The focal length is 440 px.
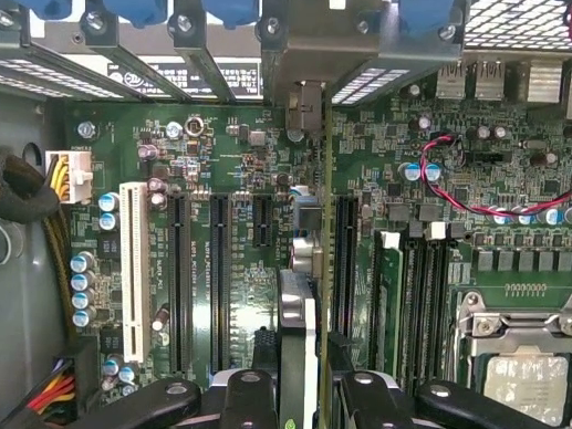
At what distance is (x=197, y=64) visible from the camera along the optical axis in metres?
0.12

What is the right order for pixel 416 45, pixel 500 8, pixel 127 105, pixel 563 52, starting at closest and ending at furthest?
pixel 416 45, pixel 500 8, pixel 563 52, pixel 127 105

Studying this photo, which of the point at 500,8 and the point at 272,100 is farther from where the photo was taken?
the point at 272,100

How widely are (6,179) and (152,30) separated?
3.77 inches

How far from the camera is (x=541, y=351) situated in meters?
0.23

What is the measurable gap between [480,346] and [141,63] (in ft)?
0.67

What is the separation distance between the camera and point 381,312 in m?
0.22

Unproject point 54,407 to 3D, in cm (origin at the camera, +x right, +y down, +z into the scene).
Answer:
(-10.2, 8.5, 19.1)

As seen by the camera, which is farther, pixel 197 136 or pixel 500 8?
pixel 197 136

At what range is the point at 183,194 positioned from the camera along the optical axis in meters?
0.21

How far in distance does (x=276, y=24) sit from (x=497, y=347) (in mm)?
201

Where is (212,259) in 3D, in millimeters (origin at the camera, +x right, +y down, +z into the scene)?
(-36, 22, 216)

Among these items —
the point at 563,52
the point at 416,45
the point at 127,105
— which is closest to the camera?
the point at 416,45

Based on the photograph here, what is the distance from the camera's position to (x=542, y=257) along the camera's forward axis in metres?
0.22

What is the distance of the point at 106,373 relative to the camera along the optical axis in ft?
0.70

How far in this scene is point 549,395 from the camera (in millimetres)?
227

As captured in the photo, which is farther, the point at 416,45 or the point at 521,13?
the point at 521,13

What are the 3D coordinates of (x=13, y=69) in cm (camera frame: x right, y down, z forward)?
(-8.0, -4.3, 12.4)

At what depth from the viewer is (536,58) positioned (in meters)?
0.18

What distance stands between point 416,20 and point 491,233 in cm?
15.7

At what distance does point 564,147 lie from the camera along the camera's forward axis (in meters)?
0.22

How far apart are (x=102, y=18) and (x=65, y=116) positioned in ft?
0.41

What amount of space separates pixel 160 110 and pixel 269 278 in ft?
0.32
